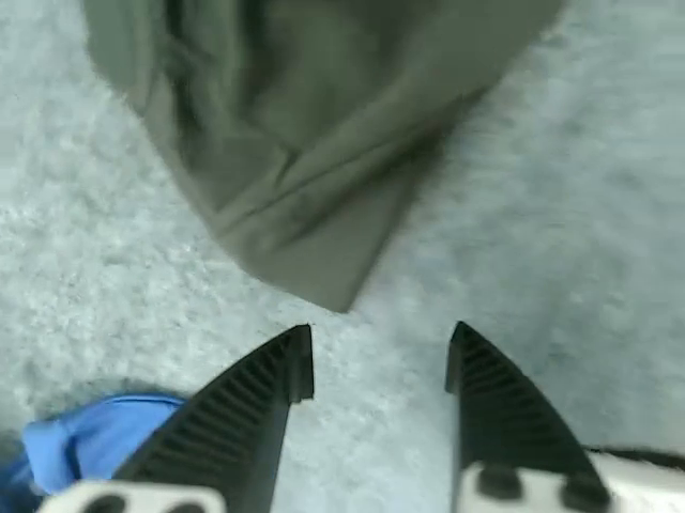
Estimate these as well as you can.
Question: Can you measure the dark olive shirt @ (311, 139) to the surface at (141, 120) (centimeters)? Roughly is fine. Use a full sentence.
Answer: The surface at (141, 120) lies at a distance from the dark olive shirt @ (311, 139) of about 6cm.

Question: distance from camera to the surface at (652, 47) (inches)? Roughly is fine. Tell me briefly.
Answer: The depth of the surface at (652, 47) is 6in.

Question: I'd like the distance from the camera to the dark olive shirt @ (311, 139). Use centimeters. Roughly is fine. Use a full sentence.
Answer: The distance between the lens and the dark olive shirt @ (311, 139) is 17cm.

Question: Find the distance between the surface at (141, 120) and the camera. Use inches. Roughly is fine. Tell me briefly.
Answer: The surface at (141, 120) appears at a camera distance of 7in.

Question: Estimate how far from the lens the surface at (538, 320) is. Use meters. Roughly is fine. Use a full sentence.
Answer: From the viewpoint of this photo, the surface at (538, 320) is 0.18m away.

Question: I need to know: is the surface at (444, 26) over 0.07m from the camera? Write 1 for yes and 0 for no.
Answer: 1

